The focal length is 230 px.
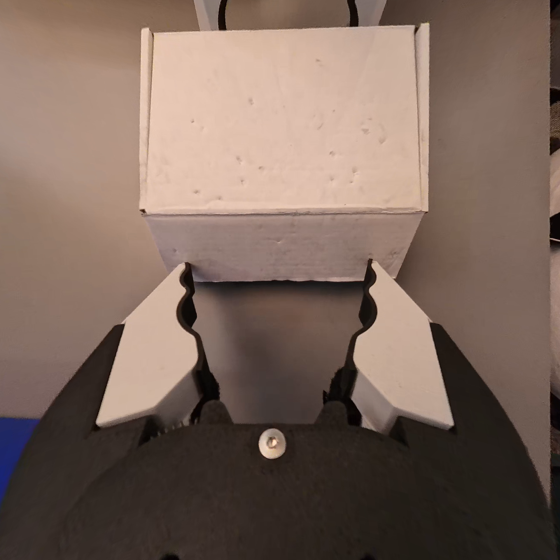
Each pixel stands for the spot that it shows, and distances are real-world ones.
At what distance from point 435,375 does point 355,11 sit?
19.4cm

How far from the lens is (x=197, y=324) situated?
6.94 inches

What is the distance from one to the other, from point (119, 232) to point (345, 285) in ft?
0.583

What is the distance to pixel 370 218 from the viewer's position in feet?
0.411

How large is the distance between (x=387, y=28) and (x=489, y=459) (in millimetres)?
193

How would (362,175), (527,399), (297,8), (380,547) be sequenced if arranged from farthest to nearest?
(297,8)
(527,399)
(362,175)
(380,547)

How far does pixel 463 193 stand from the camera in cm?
17.9

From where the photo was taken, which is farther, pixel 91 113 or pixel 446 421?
pixel 91 113

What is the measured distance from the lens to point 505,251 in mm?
176

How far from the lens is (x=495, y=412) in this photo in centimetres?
5.9

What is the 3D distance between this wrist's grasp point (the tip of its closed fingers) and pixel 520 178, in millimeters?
196

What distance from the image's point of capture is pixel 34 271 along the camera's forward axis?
0.180 meters

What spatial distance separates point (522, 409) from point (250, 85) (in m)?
0.278

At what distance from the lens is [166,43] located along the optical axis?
13.0 centimetres

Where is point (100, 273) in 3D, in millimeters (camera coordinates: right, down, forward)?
(-137, -5, 179)

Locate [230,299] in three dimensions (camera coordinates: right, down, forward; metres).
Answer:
(-0.037, 0.015, 0.177)

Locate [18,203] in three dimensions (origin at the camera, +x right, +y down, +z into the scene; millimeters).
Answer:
(-204, -60, 183)

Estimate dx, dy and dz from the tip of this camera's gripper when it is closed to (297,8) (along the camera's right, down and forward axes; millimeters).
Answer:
(14, -204, 37)

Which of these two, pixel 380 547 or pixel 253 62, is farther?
pixel 253 62

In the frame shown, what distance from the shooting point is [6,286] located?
17.9cm

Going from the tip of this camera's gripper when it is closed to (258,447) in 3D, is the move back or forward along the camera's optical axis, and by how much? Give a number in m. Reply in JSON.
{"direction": "back", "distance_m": 0.103}

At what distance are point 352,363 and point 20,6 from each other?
364 mm

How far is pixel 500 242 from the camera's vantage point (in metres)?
0.176

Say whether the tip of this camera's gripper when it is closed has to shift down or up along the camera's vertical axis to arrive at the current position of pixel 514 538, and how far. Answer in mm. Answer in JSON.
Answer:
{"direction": "down", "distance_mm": 60}

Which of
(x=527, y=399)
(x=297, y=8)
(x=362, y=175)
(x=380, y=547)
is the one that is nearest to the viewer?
(x=380, y=547)

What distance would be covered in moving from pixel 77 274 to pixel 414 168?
23.8cm
